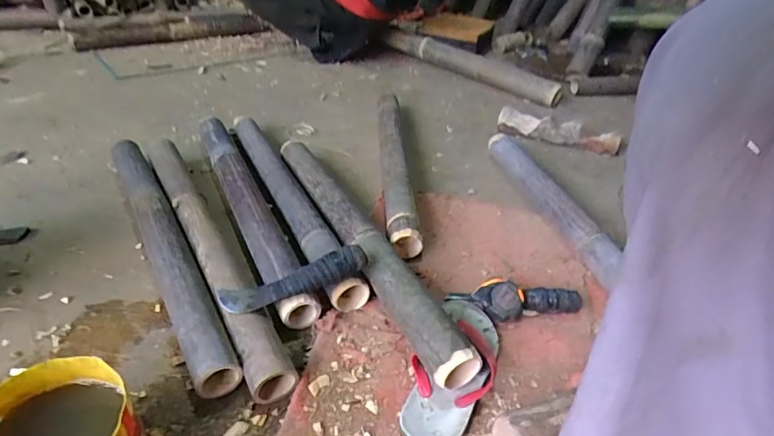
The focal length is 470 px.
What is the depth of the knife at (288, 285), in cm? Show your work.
Opposite edges: (220, 307), (365, 255)
True size across the view ≈ 21.7 cm
Size in pixels = √((365 − 220)² + (307 − 255)²) = 154 px
Distance from the camera = focal length × true size ÷ size in pixels = 470 × 21.7 ÷ 154 = 66.2 cm
